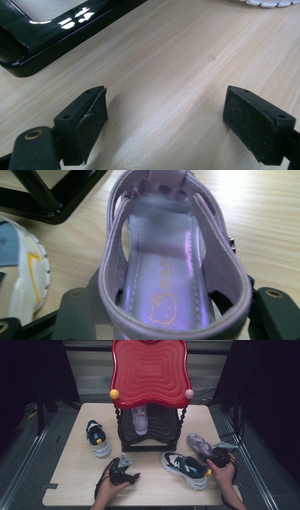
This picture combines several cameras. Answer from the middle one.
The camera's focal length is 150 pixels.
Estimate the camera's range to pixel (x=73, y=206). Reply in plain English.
It's about 17.6 cm away.
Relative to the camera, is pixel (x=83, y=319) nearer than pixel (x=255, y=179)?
Yes
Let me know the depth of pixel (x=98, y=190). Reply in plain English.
Looks like 19.6 cm.
